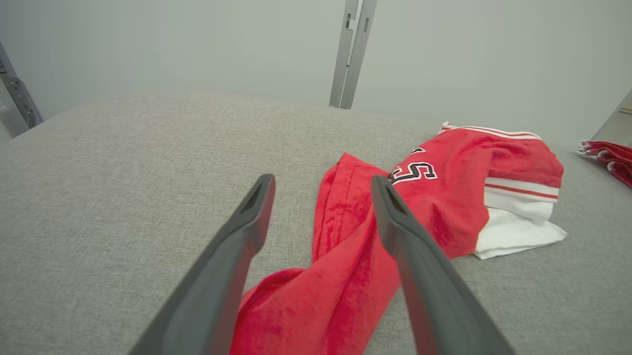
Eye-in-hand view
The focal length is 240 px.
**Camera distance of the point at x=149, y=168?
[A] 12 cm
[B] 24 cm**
B

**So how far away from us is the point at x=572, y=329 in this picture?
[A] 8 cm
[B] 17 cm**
B

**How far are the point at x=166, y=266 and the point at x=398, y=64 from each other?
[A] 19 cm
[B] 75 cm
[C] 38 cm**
B

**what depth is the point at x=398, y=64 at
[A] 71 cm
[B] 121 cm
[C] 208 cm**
A

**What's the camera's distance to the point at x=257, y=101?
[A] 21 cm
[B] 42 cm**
B

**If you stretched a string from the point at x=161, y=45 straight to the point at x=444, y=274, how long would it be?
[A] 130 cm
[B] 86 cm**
B

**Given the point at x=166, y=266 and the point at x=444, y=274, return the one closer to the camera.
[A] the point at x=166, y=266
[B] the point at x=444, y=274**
B

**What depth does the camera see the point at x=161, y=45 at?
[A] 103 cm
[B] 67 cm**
B

